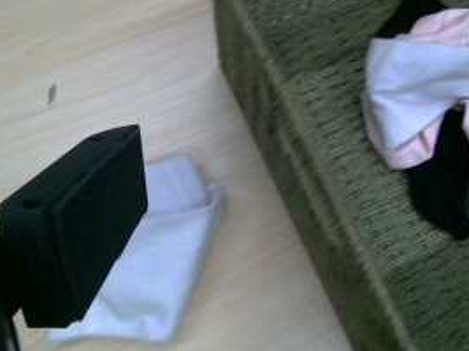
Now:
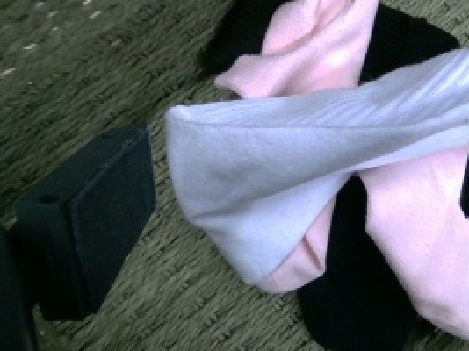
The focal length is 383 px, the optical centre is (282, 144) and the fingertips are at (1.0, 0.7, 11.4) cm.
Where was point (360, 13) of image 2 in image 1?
[468, 25]
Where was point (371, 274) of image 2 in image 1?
[458, 172]
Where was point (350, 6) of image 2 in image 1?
[462, 21]
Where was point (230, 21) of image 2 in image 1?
[390, 22]
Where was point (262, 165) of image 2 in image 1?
[420, 64]
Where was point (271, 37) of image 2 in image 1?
[415, 29]
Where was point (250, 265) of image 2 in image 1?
[393, 134]
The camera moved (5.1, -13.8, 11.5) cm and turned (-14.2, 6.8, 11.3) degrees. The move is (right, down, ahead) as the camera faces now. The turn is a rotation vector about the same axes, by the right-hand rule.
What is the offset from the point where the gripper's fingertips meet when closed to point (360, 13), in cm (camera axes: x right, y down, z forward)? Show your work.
In image 1: (468, 25)
Lens distortion: small
Corrected for the turn = (468, 25) rotated by (14.2, -6.8, -11.3) degrees = (396, -115)
Shift in y = -115 − 13 = -128 px
Pixels from centre = -115 − 144 = -259 px
Depth = (focal length × move down − pixels from centre × move ahead) / shift = (383 × (-13.8) − (-259) × 11.5) / (-128) = (-5285.4 − (-2978.5)) / (-128) = -2306.9 / (-128) = 18.0 cm
Right of the camera = (x − centre x) × depth / focal length = (360 − 282) × 18.0 / 383 = 3.7 cm
Down from the camera = (y − centre y) × depth / focal length = (13 − 144) × 18.0 / 383 = -6.2 cm
Offset = (right, down, depth) − fingertips = (3.7, -6.2, 18.0) − (1.0, 0.7, 11.4) = (2.7, -6.9, 6.6) cm
Would the fingertips close on that exact spot? no
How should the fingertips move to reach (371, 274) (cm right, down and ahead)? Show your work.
In image 1: (458, 172)
Lens distortion: small
Corrected for the turn = (458, 172) rotated by (14.2, -6.8, -11.3) degrees = (402, 48)
Shift in y = 48 − 274 = -226 px
Pixels from centre = 48 − 144 = -96 px
Depth = (focal length × move down − pixels from centre × move ahead) / shift = (383 × (-13.8) − (-96) × 11.5) / (-226) = (-5285.4 − (-1104)) / (-226) = -4181.4 / (-226) = 18.5 cm
Right of the camera = (x − centre x) × depth / focal length = (371 − 282) × 18.5 / 383 = 4.3 cm
Down from the camera = (y − centre y) × depth / focal length = (274 − 144) × 18.5 / 383 = 6.3 cm
Offset = (right, down, depth) − fingertips = (4.3, 6.3, 18.5) − (1.0, 0.7, 11.4) = (3.3, 5.6, 7.1) cm
Would the fingertips close on that exact spot? no
